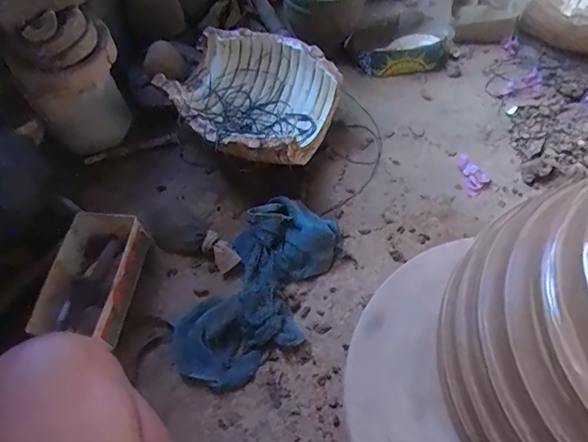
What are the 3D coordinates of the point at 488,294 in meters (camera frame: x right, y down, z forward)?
(0.139, 0.053, 0.321)

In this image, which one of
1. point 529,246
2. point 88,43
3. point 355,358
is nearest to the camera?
point 529,246

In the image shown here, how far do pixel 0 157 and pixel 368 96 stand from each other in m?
0.80

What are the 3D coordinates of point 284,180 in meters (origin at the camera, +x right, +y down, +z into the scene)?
(-0.020, -0.085, 0.951)

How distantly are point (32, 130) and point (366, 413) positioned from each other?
0.80 meters

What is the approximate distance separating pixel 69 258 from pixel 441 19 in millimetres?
1155

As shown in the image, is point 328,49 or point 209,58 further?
point 328,49

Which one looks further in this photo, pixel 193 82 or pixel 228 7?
pixel 228 7

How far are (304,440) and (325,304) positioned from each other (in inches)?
9.14

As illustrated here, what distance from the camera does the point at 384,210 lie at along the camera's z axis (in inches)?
36.99

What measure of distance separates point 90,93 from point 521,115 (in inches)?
37.81

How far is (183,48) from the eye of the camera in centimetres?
105.5

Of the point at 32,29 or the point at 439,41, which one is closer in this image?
the point at 32,29

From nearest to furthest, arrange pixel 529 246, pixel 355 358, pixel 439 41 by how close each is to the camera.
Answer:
pixel 529 246 < pixel 355 358 < pixel 439 41

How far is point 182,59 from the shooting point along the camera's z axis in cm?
107.8

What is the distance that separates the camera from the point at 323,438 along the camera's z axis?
28.34 inches

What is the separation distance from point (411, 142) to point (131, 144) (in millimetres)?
643

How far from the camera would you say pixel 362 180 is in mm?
972

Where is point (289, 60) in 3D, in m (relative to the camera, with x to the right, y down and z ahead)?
(-0.011, -0.353, 0.984)

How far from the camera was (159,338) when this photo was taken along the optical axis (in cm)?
79.3

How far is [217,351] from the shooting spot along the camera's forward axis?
781 millimetres

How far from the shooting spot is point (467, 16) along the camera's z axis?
1165 mm

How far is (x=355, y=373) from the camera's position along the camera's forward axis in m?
0.53
